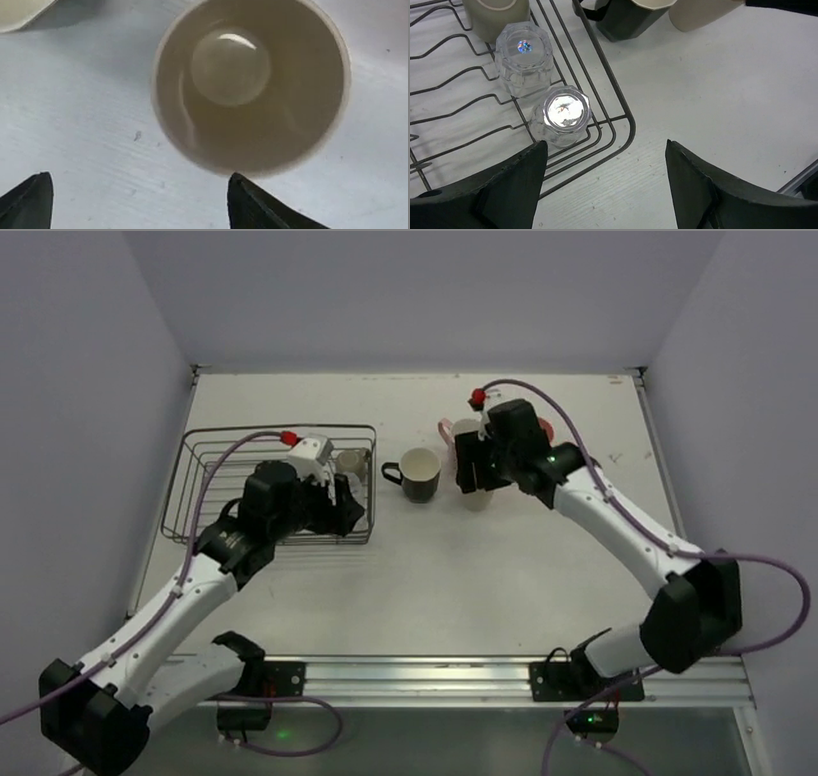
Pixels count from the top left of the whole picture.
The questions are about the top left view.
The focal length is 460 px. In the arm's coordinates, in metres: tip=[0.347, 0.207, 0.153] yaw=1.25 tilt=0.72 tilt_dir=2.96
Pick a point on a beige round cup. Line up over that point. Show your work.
Beige round cup: pixel (250, 75)
Where the gripper would land: (167, 103)
Gap right in the image ≈ 0.051 m
Gap up in the image ≈ 0.018 m
Image right, in the arm's axes = (cos(yaw), sin(yaw)) = (cos(1.25), sin(1.25)) = (0.315, 0.949)
Image up, in the arm's axes = (-sin(yaw), cos(yaw)) = (-0.949, 0.315)
Move = gap right × image right + gap up × image up = 0.051 × (0.315, 0.949) + 0.018 × (-0.949, 0.315) = (-0.001, 0.054) m
Goal = tip + move = (0.347, 0.207) + (-0.001, 0.054) = (0.346, 0.261) m
Distance to move = √((-0.001)² + 0.054²) = 0.054 m
Already lined up (within 0.02 m)? 0.054 ≥ 0.02, so no
